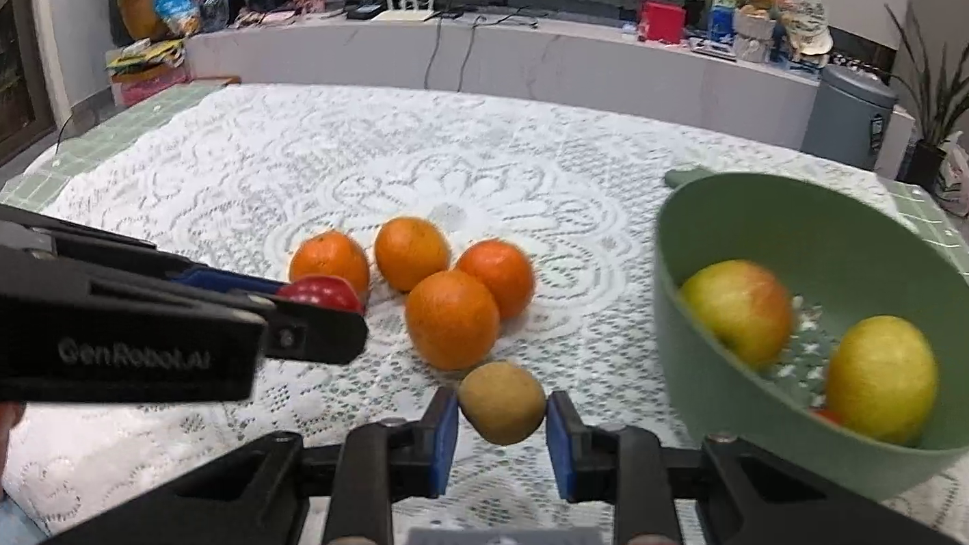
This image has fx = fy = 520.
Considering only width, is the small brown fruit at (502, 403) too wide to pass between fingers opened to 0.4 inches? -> Yes.
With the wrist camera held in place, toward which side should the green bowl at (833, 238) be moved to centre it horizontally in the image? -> Left.
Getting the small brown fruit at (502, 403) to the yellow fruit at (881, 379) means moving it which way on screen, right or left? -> Right.
